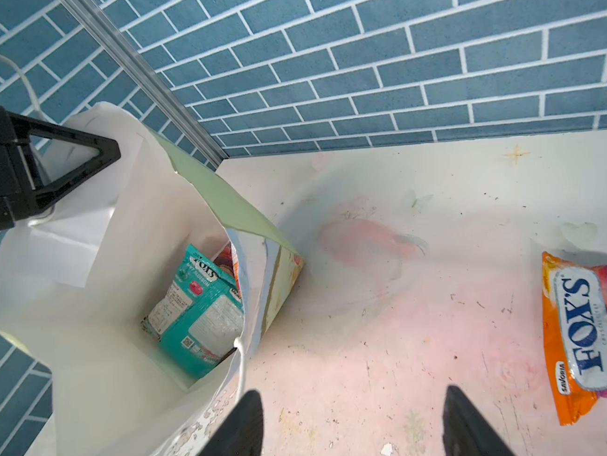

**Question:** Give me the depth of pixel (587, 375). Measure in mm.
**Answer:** 211

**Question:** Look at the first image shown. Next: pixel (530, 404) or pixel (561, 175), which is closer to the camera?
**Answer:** pixel (530, 404)

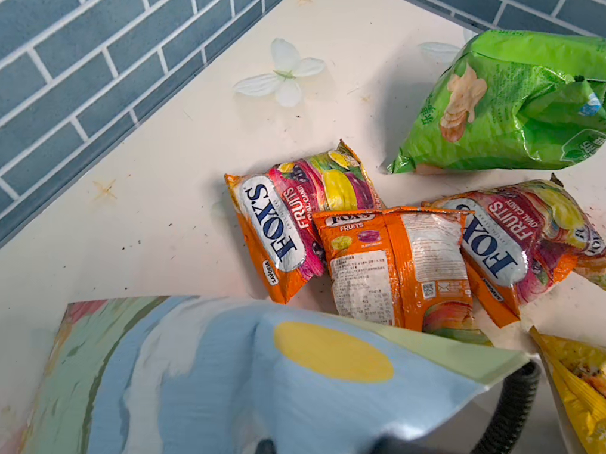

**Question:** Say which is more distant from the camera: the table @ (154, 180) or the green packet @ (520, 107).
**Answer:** table

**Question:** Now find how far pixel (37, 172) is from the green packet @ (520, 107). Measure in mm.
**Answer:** 469

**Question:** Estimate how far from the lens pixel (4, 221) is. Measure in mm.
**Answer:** 407

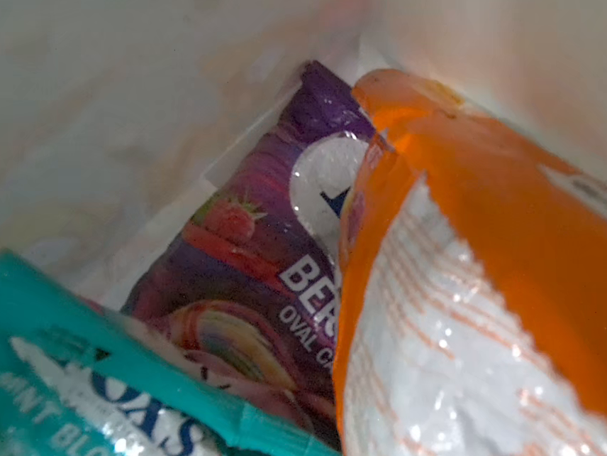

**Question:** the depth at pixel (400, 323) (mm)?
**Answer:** 80

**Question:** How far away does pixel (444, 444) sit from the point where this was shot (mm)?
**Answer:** 69

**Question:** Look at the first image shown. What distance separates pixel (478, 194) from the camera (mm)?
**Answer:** 395

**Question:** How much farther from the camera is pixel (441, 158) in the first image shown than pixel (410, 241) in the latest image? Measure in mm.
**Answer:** 377

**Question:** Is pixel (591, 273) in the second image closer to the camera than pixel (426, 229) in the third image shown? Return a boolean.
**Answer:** False

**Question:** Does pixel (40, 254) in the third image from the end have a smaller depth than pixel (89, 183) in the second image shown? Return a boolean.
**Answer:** True

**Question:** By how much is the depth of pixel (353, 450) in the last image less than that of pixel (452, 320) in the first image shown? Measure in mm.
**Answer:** 246

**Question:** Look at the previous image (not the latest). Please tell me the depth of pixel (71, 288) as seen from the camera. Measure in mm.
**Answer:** 375

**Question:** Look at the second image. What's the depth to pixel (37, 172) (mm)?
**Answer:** 409

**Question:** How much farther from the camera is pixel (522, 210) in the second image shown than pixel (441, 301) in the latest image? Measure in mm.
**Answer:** 281

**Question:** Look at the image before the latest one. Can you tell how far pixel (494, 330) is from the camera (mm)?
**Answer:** 374

